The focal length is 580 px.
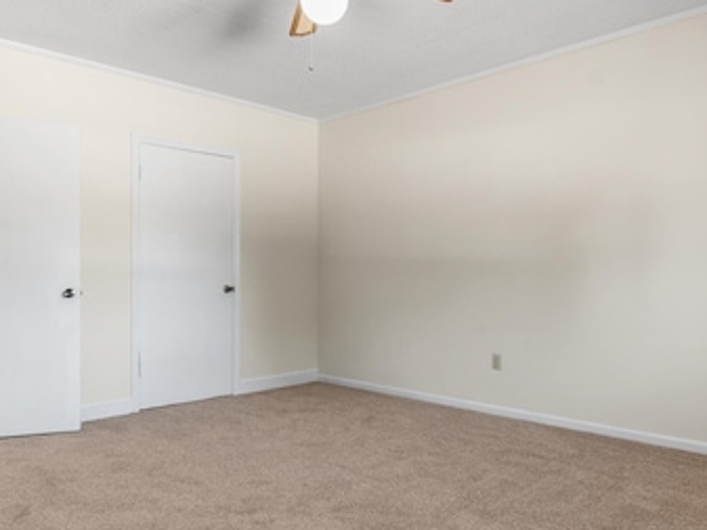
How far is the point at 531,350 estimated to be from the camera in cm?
418

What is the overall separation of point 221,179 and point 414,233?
174 cm

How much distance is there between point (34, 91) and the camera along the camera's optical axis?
4112 millimetres

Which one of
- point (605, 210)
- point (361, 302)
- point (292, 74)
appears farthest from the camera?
point (361, 302)

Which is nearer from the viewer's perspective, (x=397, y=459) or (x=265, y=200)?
(x=397, y=459)

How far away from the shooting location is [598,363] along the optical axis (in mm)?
3835

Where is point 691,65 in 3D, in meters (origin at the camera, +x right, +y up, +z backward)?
(2.01, 1.18, -3.48)

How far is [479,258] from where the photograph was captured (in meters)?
4.52

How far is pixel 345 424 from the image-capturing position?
4126 mm

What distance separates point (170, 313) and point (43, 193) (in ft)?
4.41

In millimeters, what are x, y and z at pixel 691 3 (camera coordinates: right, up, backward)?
(1938, 1500, -3363)

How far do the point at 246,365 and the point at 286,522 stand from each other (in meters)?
2.89

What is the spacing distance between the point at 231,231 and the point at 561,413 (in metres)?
3.09

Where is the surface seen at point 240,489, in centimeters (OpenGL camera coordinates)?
(-56, -111, -287)

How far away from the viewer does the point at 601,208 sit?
385 cm

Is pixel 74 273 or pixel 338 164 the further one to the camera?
pixel 338 164

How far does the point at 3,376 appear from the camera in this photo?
3.81 metres

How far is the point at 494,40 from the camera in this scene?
3.91m

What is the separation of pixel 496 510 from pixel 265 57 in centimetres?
326

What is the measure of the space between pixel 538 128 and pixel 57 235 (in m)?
3.42

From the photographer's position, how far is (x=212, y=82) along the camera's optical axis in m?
4.76

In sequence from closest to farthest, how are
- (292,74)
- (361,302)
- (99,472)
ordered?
1. (99,472)
2. (292,74)
3. (361,302)

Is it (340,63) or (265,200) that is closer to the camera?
(340,63)
